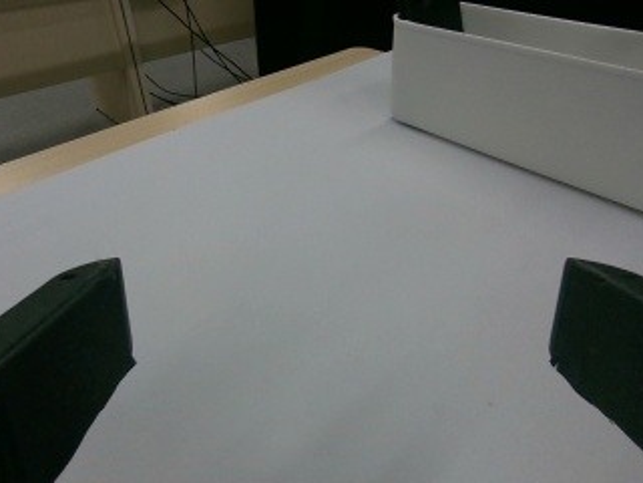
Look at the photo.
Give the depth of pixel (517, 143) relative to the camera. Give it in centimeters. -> 36.0
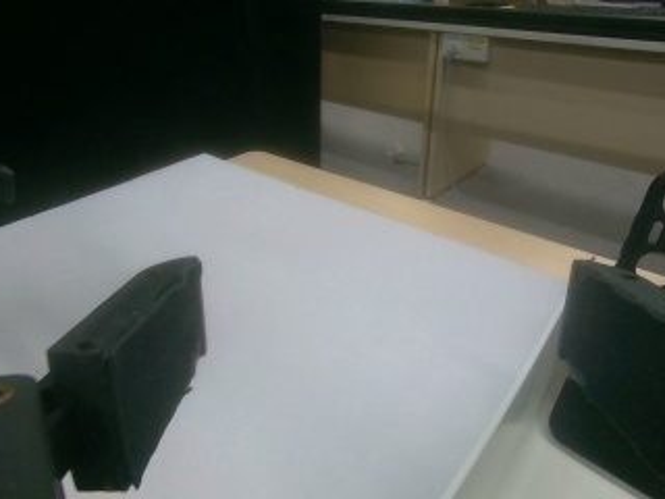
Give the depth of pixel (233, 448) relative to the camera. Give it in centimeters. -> 27.6
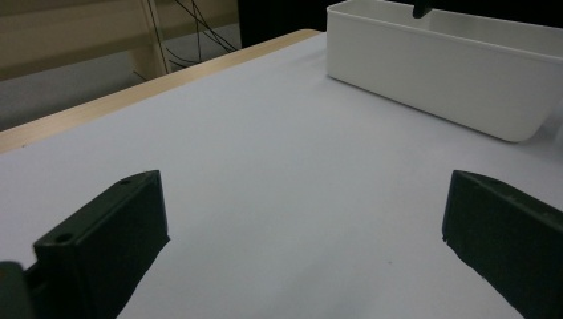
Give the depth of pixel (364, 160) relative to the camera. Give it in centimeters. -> 29.7
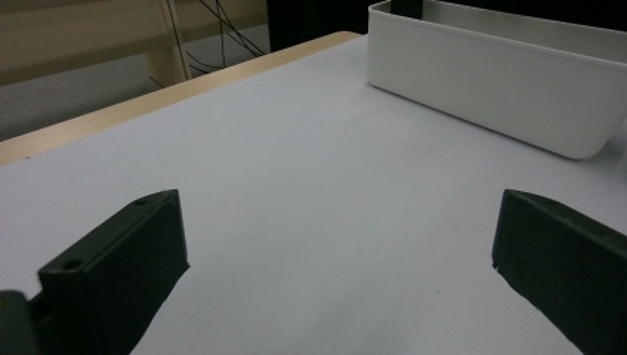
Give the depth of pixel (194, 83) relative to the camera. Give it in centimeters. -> 48.9
